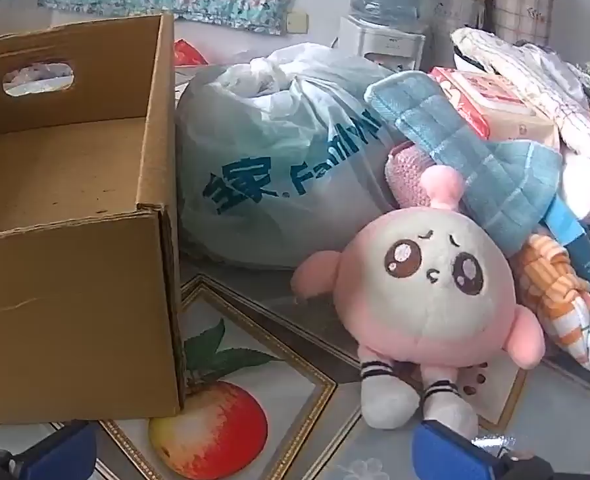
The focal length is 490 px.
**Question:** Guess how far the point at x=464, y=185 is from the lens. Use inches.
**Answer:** 10.5 in

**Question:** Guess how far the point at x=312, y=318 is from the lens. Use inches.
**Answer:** 10.2 in

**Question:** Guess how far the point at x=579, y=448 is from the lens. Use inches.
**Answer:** 8.4 in

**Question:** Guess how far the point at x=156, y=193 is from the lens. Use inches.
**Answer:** 5.9 in

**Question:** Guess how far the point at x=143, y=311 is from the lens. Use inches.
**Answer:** 6.2 in

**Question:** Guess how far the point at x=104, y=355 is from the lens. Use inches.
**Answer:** 6.5 in

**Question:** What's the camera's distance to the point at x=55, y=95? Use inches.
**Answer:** 17.7 in

